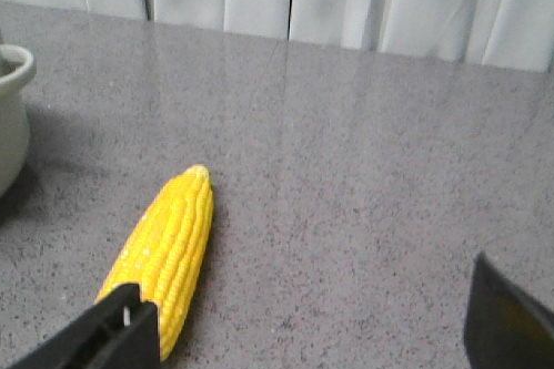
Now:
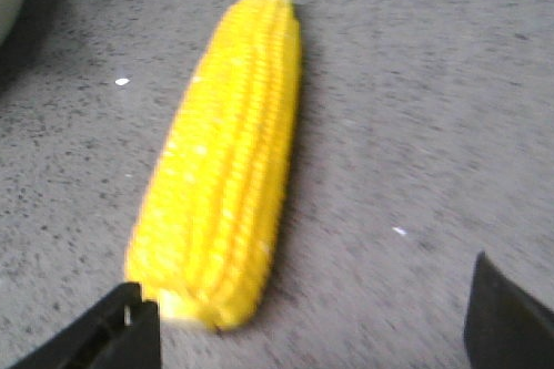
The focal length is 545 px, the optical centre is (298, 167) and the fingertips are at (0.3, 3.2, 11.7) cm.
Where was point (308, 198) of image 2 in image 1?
[210, 299]
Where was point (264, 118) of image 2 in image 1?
[188, 239]
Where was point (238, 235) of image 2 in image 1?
[166, 300]
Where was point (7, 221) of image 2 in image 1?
out of view
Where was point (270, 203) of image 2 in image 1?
[187, 287]
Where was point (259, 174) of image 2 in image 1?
[182, 269]
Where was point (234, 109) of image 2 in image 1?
[169, 231]
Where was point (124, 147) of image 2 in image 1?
[82, 268]
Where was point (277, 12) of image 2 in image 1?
[200, 184]
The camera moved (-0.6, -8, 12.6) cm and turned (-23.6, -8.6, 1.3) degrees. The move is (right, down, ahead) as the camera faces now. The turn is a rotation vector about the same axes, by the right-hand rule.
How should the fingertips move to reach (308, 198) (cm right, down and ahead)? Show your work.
Match in image 1: (210, 299)
Lens distortion: small
Without the rotation = (210, 299) rotated by (23.6, 8.6, -1.3) degrees = (295, 71)
Parallax in y = 71 - 198 = -127 px
Pixels from centre = 71 - 167 = -96 px
Depth = (focal length * move down - pixels from centre * move ahead) / parallax = (545 * (-8) - (-96) * 12.6) / (-127) = (-4360 - (-1209.6)) / (-127) = -3150.4 / (-127) = 24.8 cm
Right of the camera = (x - centre x) * depth / focal length = (308 - 298) * 24.8 / 545 = 0.5 cm
Down from the camera = (y - centre y) * depth / focal length = (198 - 167) * 24.8 / 545 = 1.4 cm
Offset = (right, down, depth) - fingertips = (0.5, 1.4, 24.8) - (0.3, 3.2, 11.7) = (0.2, -1.8, 13.1) cm
Is that point where the fingertips would close? no
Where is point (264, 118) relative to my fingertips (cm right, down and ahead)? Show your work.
Match in image 1: (188, 239)
Lens distortion: small
Without the rotation = (188, 239) rotated by (23.6, 8.6, -1.3) degrees = (269, 12)
Parallax in y = 12 - 118 = -106 px
Pixels from centre = 12 - 167 = -155 px
Depth = (focal length * move down - pixels from centre * move ahead) / parallax = (545 * (-8) - (-155) * 12.6) / (-106) = (-4360 - (-1953)) / (-106) = -2407 / (-106) = 22.7 cm
Right of the camera = (x - centre x) * depth / focal length = (264 - 298) * 22.7 / 545 = -1.4 cm
Down from the camera = (y - centre y) * depth / focal length = (118 - 167) * 22.7 / 545 = -2.0 cm
Offset = (right, down, depth) - fingertips = (-1.4, -2.0, 22.7) - (0.3, 3.2, 11.7) = (-1.7, -5.2, 11.0) cm
Is that point where the fingertips would close? no
